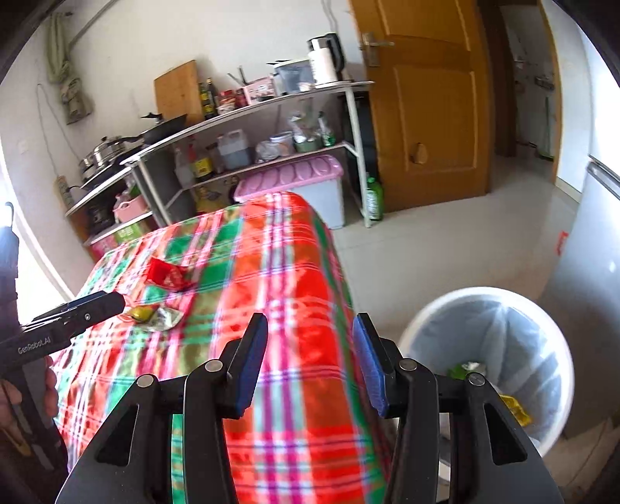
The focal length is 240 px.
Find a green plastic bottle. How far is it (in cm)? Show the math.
Position in the image: (374, 201)
Edges: (374, 177), (376, 221)
Span in pixels = sqrt((376 - 374)^2 + (221 - 177)^2) = 44 px
Physical span ≈ 22.6 cm
Distance = focal length * physical span / span in pixels = 240 * 22.6 / 44 = 123.3 cm
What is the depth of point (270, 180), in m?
1.136
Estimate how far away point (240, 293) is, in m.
0.278
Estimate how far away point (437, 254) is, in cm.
96.4
